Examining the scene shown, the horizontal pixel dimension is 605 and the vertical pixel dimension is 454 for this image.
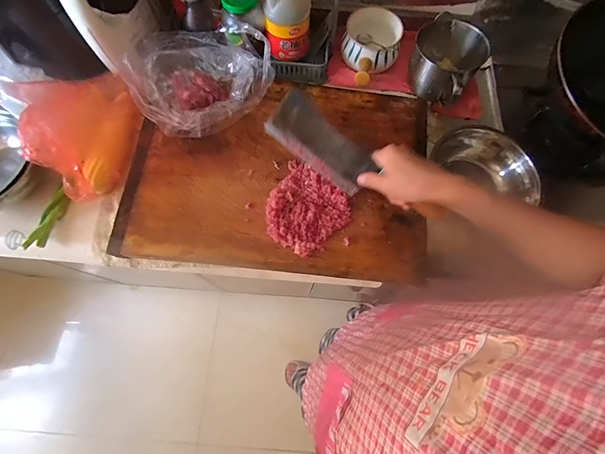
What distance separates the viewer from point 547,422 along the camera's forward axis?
0.558 feet

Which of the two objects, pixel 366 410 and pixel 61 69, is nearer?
pixel 366 410

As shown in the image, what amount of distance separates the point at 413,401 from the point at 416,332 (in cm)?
11.4

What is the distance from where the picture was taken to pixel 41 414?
1139 mm

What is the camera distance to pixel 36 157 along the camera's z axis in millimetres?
409

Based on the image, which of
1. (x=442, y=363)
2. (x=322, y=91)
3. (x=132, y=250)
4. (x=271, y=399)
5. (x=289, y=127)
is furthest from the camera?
(x=271, y=399)

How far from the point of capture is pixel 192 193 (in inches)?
20.84

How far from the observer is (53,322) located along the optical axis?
1608 millimetres

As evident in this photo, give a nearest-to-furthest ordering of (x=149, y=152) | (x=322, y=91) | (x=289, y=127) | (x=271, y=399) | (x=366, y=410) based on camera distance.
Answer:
1. (x=366, y=410)
2. (x=289, y=127)
3. (x=149, y=152)
4. (x=322, y=91)
5. (x=271, y=399)

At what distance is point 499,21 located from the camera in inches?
26.59

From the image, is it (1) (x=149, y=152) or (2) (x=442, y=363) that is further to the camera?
(1) (x=149, y=152)

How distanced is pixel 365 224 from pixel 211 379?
1.01 meters

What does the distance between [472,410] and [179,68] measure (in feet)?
2.25

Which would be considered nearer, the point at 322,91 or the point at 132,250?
the point at 132,250

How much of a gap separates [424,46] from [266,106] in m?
0.39

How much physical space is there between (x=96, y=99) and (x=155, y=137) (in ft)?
0.35

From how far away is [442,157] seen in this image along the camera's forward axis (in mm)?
584

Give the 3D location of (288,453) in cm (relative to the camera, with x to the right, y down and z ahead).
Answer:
(-5.0, 83.0, 110.4)

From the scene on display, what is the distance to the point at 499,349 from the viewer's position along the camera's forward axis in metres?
0.24

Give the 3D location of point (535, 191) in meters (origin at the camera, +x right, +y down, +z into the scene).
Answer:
(0.430, -0.065, 0.556)

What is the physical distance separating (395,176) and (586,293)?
203 millimetres

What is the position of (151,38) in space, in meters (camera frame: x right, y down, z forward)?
(-0.294, -0.367, 0.586)

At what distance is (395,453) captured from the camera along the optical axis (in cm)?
26.3
